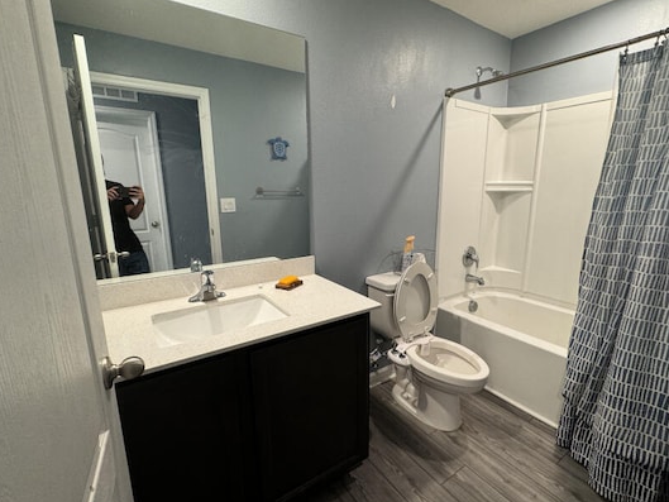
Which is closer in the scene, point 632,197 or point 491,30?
point 632,197

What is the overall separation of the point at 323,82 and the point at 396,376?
5.89 ft

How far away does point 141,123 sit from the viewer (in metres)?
1.37

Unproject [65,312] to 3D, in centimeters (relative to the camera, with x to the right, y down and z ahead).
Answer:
(-38, 9, 47)

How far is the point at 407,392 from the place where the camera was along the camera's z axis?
199 cm

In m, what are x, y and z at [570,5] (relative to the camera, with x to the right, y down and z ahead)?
(1.53, -1.58, 2.03)

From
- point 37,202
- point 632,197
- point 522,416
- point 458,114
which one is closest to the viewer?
point 37,202

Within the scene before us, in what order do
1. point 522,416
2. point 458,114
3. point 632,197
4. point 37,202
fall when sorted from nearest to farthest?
1. point 37,202
2. point 632,197
3. point 522,416
4. point 458,114

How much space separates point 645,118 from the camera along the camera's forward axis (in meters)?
1.34

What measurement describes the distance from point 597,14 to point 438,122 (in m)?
1.19

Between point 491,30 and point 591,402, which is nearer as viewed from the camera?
point 591,402

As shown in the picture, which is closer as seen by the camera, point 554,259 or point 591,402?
point 591,402

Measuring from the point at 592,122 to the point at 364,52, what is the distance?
5.25 ft

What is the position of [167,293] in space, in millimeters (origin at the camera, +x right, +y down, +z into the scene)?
(-752, 196, 1493)

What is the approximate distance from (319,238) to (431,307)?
843 millimetres

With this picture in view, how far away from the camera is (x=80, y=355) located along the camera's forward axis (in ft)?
1.69

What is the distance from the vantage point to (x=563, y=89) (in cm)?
227

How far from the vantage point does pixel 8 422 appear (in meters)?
0.30

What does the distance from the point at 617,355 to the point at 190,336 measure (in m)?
1.83

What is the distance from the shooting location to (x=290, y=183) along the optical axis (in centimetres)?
176

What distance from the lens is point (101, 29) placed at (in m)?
1.26

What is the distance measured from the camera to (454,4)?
6.69 ft

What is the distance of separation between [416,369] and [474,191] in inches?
58.9
